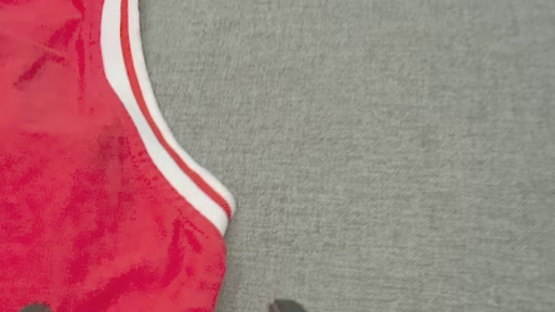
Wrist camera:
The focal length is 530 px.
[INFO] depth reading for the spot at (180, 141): 0.185 m
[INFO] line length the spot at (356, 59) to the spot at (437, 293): 0.093 m
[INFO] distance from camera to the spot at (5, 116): 0.149 m
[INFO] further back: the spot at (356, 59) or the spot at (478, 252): the spot at (356, 59)
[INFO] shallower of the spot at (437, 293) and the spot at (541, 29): the spot at (437, 293)
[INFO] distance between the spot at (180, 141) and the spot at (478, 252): 0.097 m
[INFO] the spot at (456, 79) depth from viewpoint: 0.200 m
